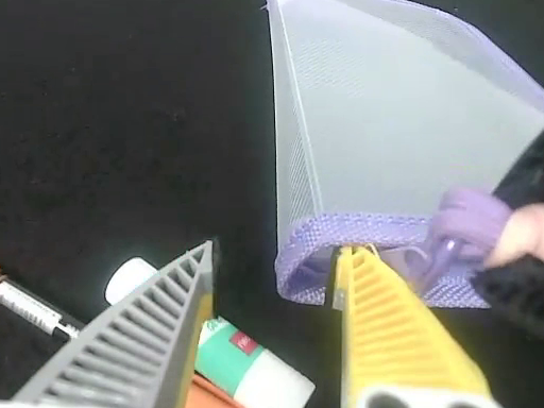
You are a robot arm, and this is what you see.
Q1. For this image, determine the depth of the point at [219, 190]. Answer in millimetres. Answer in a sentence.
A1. In camera coordinates, the point at [219, 190] has a depth of 239 millimetres.

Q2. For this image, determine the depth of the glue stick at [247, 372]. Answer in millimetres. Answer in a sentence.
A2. In camera coordinates, the glue stick at [247, 372] has a depth of 173 millimetres.

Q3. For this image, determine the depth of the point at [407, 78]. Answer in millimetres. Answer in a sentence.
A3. In camera coordinates, the point at [407, 78] has a depth of 281 millimetres.

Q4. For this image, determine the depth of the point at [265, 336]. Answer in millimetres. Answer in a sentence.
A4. In camera coordinates, the point at [265, 336] has a depth of 198 millimetres.

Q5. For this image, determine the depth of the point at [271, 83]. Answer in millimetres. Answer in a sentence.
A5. In camera coordinates, the point at [271, 83] has a depth of 284 millimetres.

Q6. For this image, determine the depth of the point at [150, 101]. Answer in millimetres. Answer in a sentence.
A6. In camera coordinates, the point at [150, 101] has a depth of 271 millimetres.

